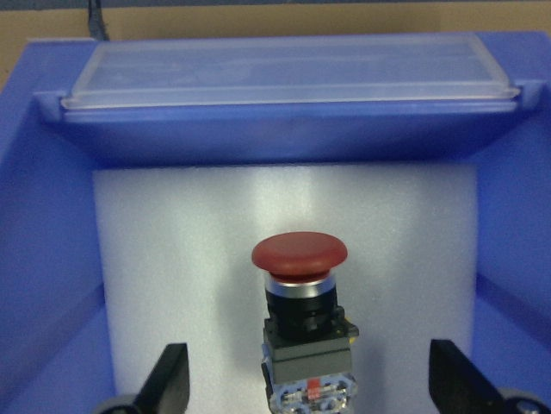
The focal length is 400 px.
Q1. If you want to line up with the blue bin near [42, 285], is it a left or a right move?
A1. Left

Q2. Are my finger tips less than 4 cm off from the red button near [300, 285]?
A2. Yes

